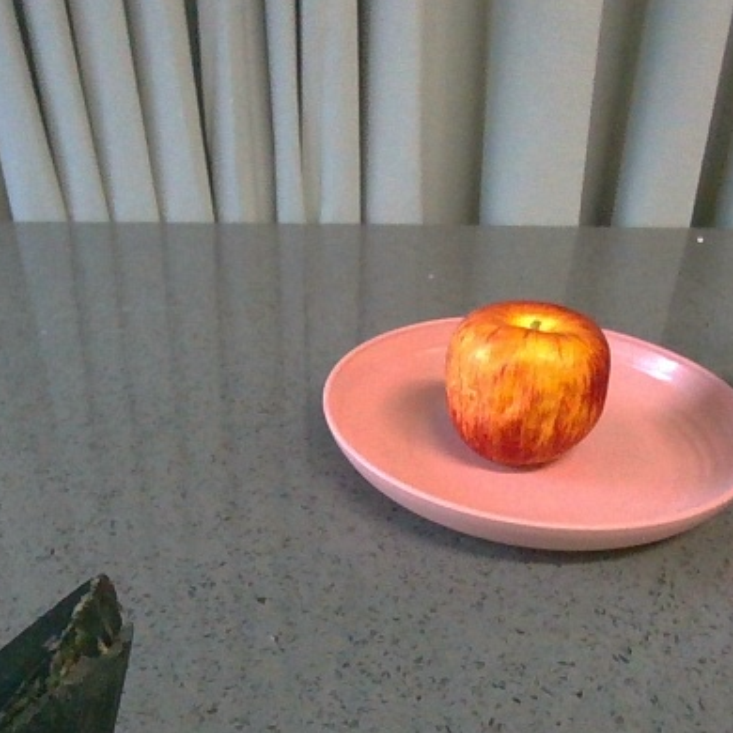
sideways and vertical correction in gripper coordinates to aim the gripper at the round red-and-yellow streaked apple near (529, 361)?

5.9 centimetres to the right, 5.5 centimetres down

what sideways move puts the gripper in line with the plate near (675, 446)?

13.8 centimetres to the right

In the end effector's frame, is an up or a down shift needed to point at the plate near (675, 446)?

down

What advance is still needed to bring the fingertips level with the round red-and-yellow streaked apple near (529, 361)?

around 18.9 centimetres

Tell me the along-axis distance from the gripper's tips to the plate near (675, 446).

around 21.5 centimetres

